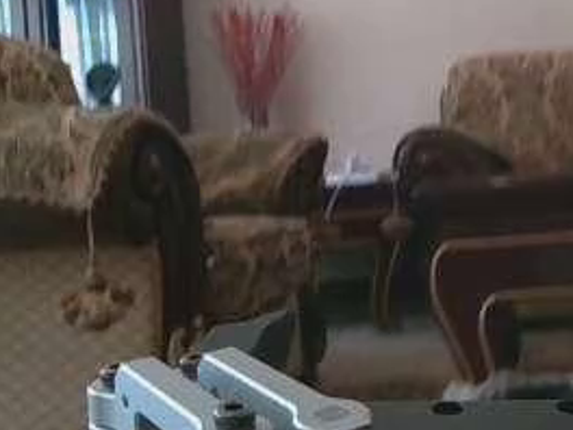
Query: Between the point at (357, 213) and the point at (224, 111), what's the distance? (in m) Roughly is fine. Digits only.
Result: 1.2
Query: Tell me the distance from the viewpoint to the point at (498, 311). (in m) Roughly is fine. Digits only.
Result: 1.4
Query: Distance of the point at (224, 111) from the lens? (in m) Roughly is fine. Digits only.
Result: 3.8
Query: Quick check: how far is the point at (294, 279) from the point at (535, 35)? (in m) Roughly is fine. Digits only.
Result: 1.9
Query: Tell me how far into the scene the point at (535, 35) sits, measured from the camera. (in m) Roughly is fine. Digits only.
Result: 3.4
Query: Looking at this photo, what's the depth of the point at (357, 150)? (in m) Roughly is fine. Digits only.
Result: 3.6
